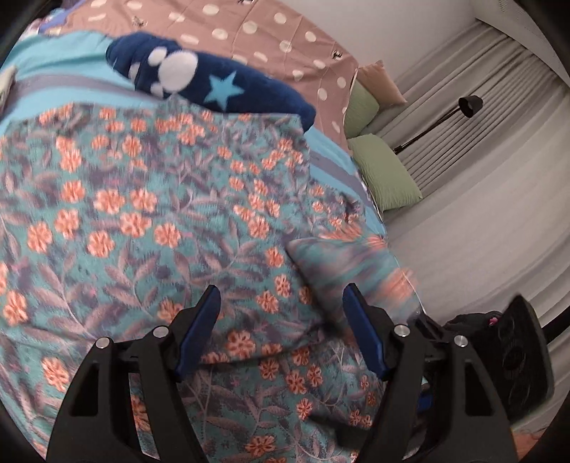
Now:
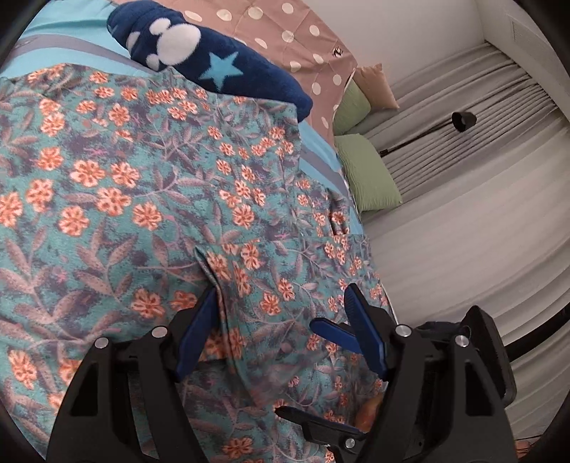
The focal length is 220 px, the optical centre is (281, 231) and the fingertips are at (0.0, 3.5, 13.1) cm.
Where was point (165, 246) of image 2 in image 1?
[186, 260]
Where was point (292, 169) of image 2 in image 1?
[303, 178]
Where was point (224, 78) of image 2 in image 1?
[227, 98]
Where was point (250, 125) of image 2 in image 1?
[258, 141]
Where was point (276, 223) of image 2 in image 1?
[291, 231]
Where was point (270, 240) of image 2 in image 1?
[287, 248]
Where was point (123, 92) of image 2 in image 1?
[133, 124]
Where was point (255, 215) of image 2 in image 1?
[270, 226]
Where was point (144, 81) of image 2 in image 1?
[150, 111]
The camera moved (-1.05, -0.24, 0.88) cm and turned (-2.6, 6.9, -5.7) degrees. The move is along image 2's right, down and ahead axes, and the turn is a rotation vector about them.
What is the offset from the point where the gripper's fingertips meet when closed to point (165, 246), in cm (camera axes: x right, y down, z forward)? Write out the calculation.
Same point in image 1: (186, 260)
Lens distortion: too large to triangulate
Estimated depth ≈ 11.3 cm
Right of the camera ≈ -6.7 cm
Down from the camera ≈ 0.9 cm
From the fingertips = (right, down, depth) - fingertips = (-6.7, 0.9, 11.3) - (0.0, 3.5, 13.1) = (-6.7, -2.6, -1.8) cm
Between the fingers? no
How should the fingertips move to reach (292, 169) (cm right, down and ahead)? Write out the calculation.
Same point in image 1: (303, 178)
Lens distortion: too large to triangulate
Estimated depth ≈ 26.1 cm
Right of the camera ≈ 1.3 cm
Down from the camera ≈ -7.6 cm
From the fingertips = (right, down, depth) - fingertips = (1.3, -7.6, 26.1) - (0.0, 3.5, 13.1) = (1.3, -11.1, 13.0) cm
Between the fingers? no
